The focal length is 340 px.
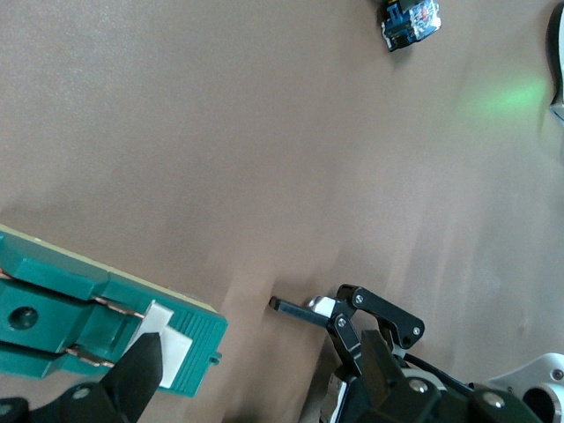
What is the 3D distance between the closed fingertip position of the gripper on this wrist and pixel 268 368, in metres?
0.088

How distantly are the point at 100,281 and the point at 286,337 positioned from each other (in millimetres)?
142

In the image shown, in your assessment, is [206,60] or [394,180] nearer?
[206,60]

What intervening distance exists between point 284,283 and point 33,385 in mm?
148

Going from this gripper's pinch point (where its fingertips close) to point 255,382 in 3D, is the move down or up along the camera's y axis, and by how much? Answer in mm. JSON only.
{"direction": "down", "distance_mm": 56}

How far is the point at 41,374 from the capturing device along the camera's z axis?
0.128 metres

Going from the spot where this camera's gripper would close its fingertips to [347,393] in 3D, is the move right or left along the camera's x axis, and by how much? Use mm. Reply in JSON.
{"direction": "right", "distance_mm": 53}

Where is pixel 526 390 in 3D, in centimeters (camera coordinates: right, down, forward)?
(16.5, 12.1, 22.9)

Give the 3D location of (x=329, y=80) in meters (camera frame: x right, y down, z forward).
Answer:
(0.033, -0.098, 0.252)

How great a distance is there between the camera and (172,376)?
0.160 m

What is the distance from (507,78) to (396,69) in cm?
18.8

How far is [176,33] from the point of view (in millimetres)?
193

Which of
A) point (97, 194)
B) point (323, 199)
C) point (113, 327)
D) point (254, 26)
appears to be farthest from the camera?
point (323, 199)

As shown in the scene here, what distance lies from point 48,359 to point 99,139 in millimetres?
105

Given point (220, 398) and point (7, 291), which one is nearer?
point (7, 291)

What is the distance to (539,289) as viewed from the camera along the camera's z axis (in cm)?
45.2

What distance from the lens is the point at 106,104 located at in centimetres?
17.6

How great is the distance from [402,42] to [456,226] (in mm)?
186

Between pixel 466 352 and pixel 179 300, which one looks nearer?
pixel 179 300

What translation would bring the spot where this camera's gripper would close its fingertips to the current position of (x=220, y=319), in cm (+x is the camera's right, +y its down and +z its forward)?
(-2.3, -0.2, 2.0)

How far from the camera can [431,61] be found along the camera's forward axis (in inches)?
12.33

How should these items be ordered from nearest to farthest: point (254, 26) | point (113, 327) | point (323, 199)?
point (113, 327)
point (254, 26)
point (323, 199)

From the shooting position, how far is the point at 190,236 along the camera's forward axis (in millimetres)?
203

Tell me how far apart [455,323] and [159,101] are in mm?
347

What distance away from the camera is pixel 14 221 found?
159 millimetres

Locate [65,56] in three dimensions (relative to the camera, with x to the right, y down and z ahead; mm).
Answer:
(-107, -77, 166)

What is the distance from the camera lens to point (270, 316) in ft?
0.773
